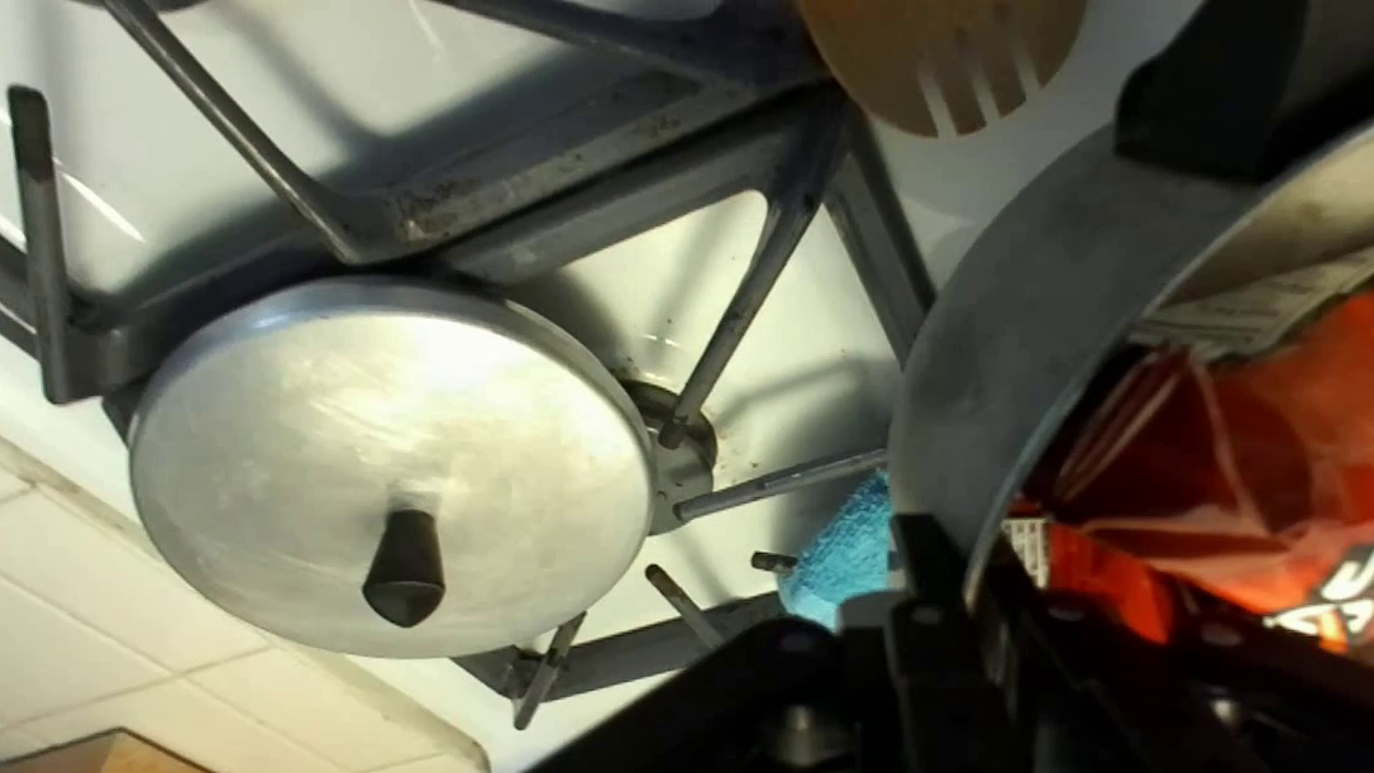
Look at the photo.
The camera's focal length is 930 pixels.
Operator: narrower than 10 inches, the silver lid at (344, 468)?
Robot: yes
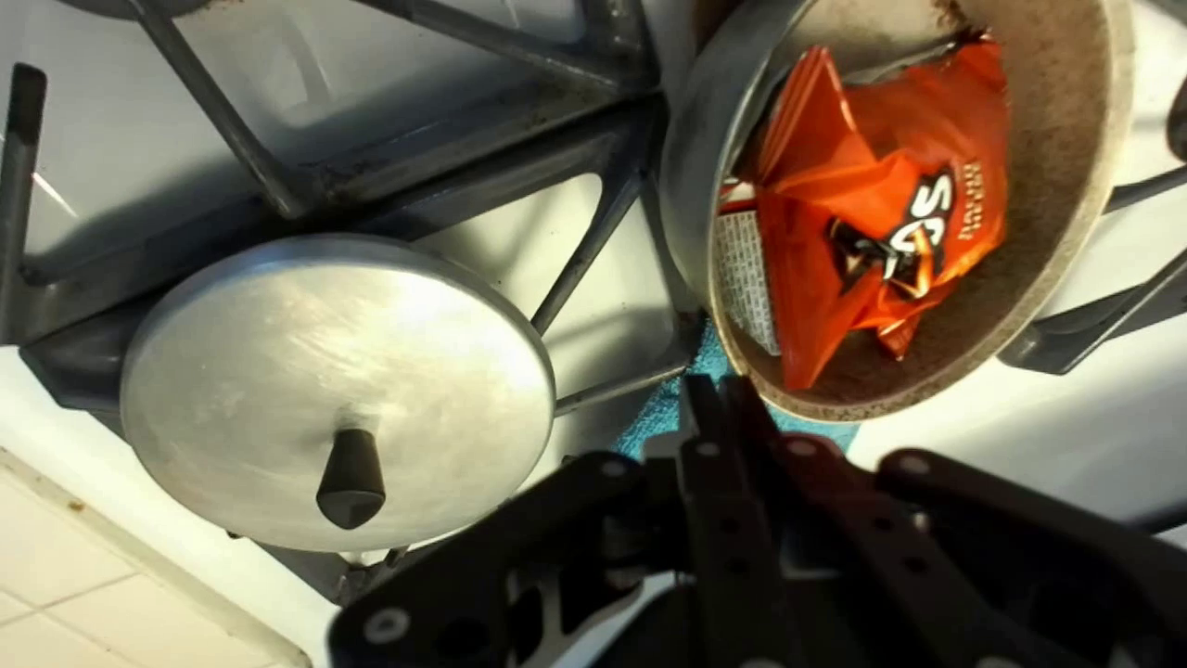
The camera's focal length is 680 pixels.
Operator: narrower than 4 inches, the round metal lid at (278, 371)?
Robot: no
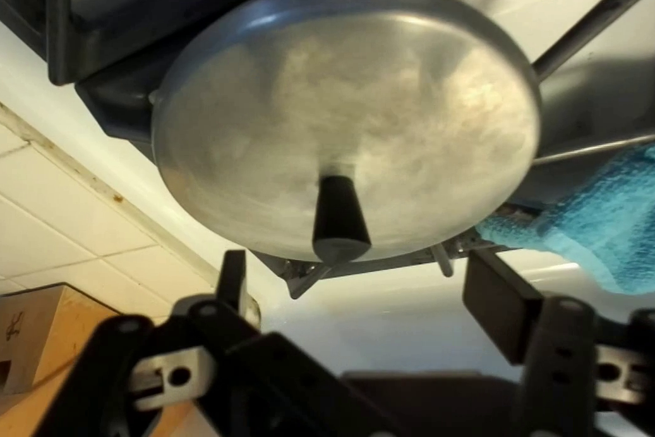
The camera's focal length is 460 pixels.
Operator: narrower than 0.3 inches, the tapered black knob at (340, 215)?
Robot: no
